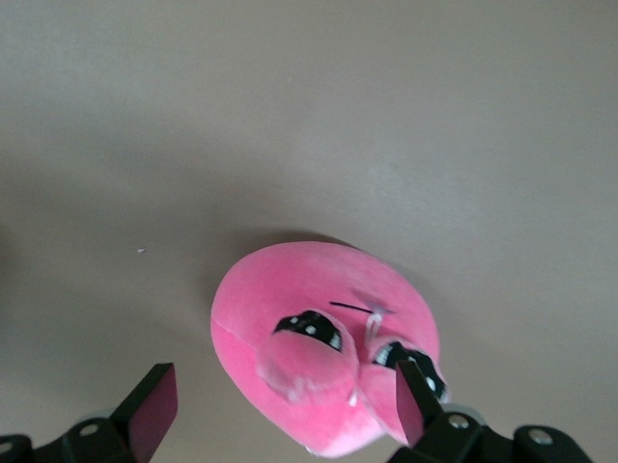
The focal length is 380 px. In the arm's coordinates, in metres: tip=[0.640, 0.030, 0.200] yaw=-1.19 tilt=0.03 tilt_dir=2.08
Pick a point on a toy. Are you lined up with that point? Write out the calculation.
Toy: at (314, 320)
Where the gripper would land: (292, 338)
Gap right in the picture ~ 0.012 m
Gap up in the picture ~ 0.005 m
Picture right, in the arm's axes = (cos(yaw), sin(yaw)) = (cos(-1.19), sin(-1.19)) = (0.372, -0.928)
Picture up, in the arm's axes = (-sin(yaw), cos(yaw)) = (0.928, 0.372)
Move = gap right * picture right + gap up * picture up = 0.012 * (0.372, -0.928) + 0.005 * (0.928, 0.372) = (0.009, -0.009) m
Target = tip + move = (0.640, 0.030) + (0.009, -0.009) = (0.649, 0.021) m
Distance to move = sqrt(0.009**2 + (-0.009)**2) = 0.013 m
Lined up (within 0.02 m)? 0.013 < 0.02, so yes
